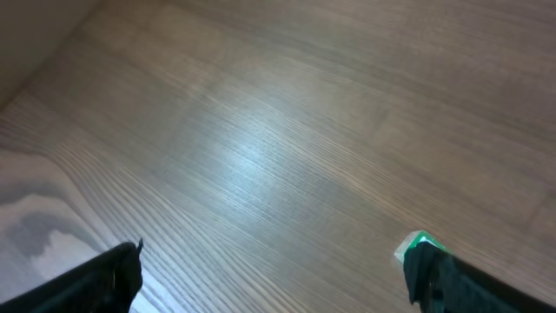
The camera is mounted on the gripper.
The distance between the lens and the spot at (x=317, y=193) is 30 centimeters.
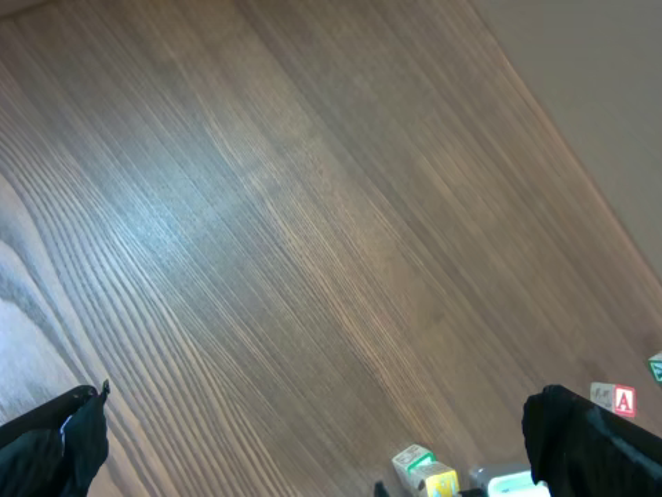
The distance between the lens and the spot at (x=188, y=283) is 40 centimeters.
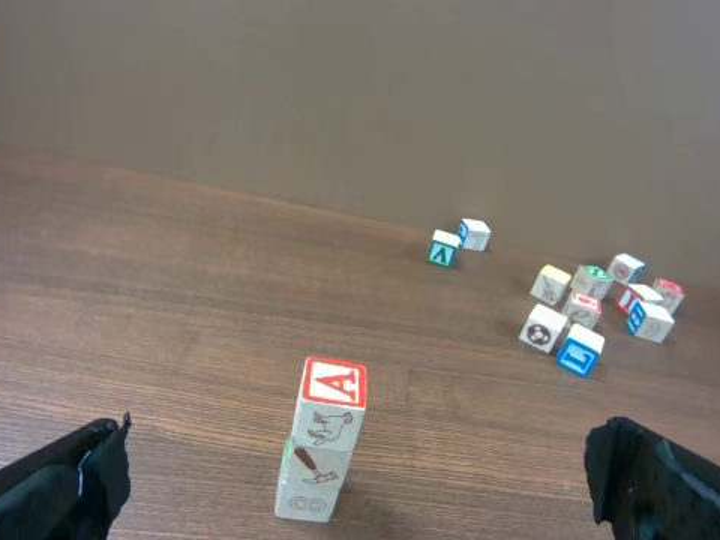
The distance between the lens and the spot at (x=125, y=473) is 10 centimeters.
